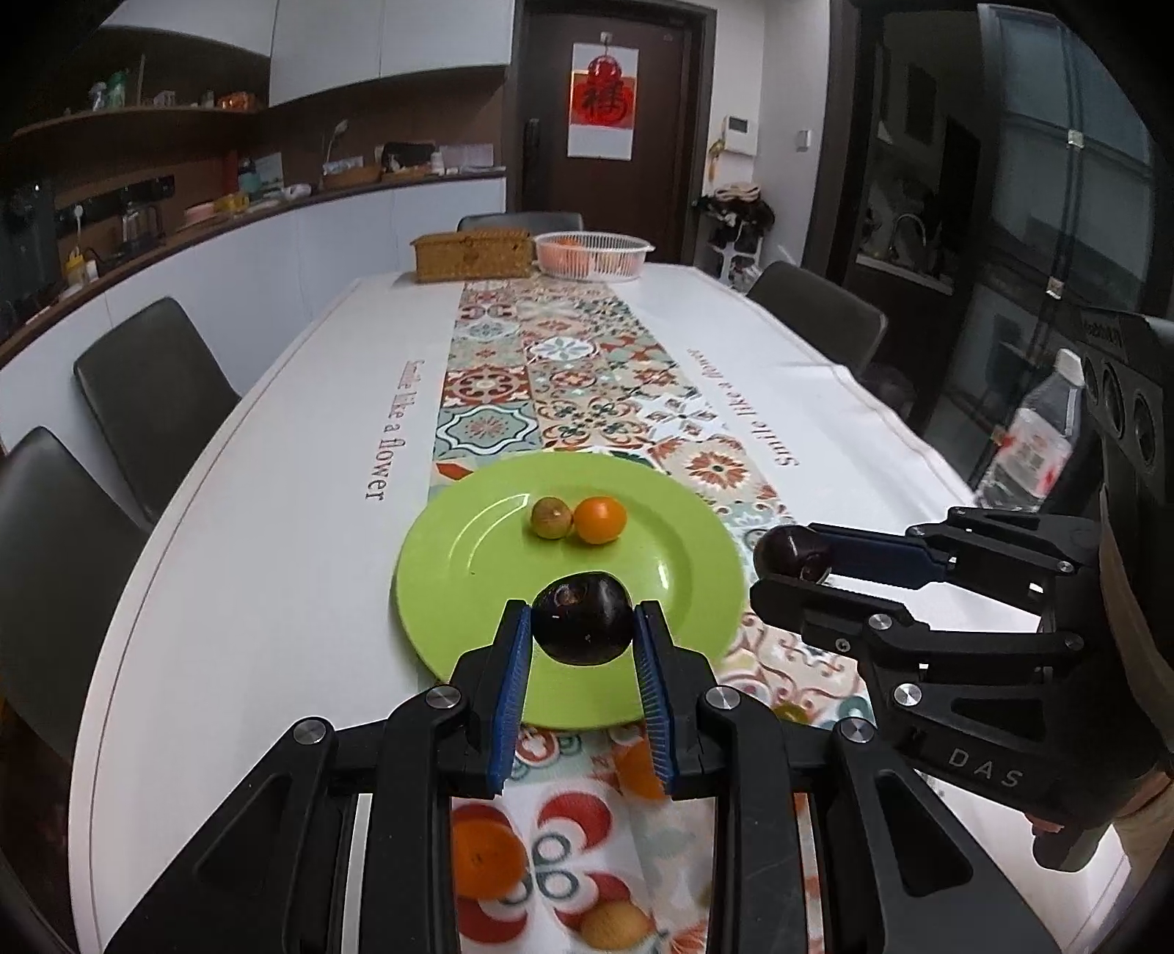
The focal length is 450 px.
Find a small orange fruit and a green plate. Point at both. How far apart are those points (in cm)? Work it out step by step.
Small orange fruit: pixel (601, 518), depth ≈ 29.1 cm
Green plate: pixel (470, 555), depth ≈ 28.7 cm
Difference across the image ≈ 8.8 cm
Depth difference = 29.1 - 28.7 = 0.4 cm
Total distance = √(difference across the image² + depth difference²) = √(8.8² + 0.4²) = 8.8 cm
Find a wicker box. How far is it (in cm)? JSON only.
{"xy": [483, 253], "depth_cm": 81.6}
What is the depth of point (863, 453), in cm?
42.7
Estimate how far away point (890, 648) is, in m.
0.09
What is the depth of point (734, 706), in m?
0.07
